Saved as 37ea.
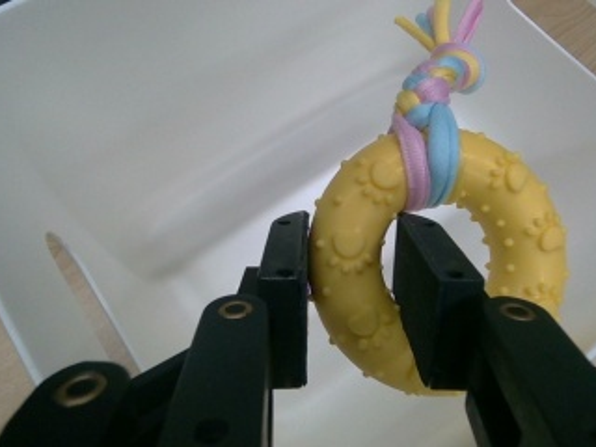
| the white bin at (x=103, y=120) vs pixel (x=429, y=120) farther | white bin at (x=103, y=120) |
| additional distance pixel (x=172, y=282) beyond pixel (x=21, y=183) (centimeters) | 9.7 |
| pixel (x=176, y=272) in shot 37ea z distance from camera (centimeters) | 24.7 |
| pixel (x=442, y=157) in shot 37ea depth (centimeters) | 8.4 |
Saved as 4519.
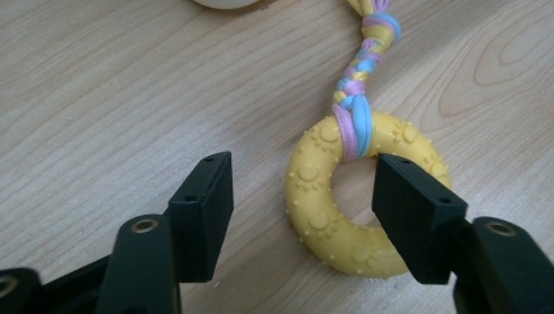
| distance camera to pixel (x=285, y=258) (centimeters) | 12.5 |
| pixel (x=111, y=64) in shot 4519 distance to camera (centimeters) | 15.0 |
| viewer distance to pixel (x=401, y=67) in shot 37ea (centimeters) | 29.1 |
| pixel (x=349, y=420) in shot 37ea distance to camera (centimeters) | 22.7 |
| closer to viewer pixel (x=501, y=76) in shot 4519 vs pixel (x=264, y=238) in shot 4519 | pixel (x=264, y=238) in shot 4519 |
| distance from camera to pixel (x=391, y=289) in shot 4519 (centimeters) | 12.3 |
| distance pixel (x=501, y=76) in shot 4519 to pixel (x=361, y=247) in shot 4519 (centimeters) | 13.4 |
